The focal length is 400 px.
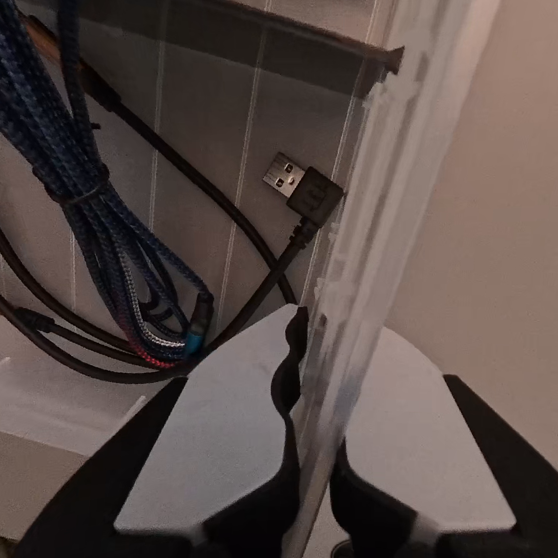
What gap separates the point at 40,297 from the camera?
19.7cm

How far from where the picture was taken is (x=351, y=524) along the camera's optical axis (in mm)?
68

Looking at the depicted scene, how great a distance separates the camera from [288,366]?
0.333 feet

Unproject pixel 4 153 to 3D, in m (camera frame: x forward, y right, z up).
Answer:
(0.187, -0.111, 0.048)

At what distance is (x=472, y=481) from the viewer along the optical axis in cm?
6.3

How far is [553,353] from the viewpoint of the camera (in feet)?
0.532

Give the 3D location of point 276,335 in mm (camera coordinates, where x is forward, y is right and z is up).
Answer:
(111, 0, -17)

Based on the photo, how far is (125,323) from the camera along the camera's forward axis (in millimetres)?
168

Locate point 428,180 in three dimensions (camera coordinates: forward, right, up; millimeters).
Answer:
(65, 25, 15)

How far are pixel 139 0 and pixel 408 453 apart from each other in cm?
13.9

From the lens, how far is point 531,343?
0.534 ft

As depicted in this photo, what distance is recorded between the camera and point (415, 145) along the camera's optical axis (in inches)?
2.55

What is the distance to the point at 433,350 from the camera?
172 millimetres

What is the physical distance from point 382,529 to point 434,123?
6.6 cm

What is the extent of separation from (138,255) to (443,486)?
0.433ft
